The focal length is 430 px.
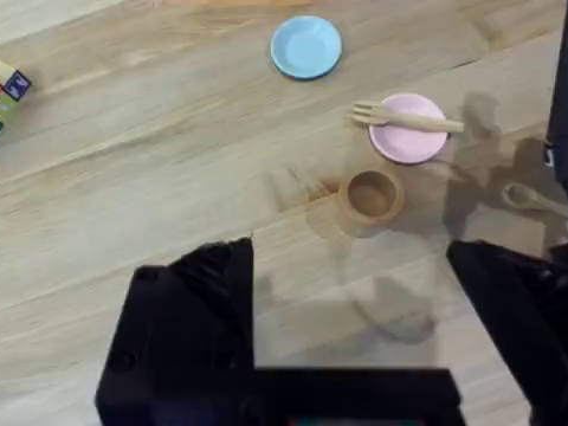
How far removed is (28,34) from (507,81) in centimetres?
56.2

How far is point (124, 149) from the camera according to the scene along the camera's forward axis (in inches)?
18.66

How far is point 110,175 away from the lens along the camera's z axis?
46.7cm

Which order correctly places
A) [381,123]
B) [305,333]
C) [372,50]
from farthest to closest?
1. [372,50]
2. [381,123]
3. [305,333]

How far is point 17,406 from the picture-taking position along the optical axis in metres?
0.41

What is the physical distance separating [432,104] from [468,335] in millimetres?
236

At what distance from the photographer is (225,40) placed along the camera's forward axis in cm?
50.6

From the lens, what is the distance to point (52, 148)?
18.73 inches

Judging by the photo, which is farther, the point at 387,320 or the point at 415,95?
the point at 415,95

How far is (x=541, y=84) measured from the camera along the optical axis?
48.5cm

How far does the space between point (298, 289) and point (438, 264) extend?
14.0 centimetres

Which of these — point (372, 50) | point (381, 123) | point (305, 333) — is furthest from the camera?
point (372, 50)

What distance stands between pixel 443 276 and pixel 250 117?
0.26 metres

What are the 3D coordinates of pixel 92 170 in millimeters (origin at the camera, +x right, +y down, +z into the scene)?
(-213, -47, 468)

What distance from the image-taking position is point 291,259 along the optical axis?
0.44 metres

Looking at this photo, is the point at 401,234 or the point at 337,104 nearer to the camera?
the point at 401,234

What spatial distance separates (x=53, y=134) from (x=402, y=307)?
1.394 ft

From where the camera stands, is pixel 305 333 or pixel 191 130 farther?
pixel 191 130

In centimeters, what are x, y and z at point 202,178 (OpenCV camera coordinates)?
(-8.8, -3.8, 46.4)

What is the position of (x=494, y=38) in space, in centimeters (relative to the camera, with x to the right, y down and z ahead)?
(23.3, -19.5, 50.0)

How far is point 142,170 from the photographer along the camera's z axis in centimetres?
46.8

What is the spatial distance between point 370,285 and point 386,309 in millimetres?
27

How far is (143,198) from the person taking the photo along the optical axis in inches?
18.10
